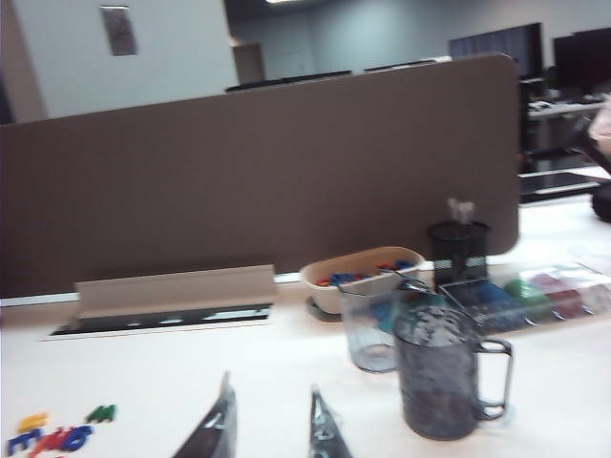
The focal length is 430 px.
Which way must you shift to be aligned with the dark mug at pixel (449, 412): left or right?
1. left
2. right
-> 2.
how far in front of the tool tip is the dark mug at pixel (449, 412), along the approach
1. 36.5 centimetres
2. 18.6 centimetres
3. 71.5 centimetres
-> 2.
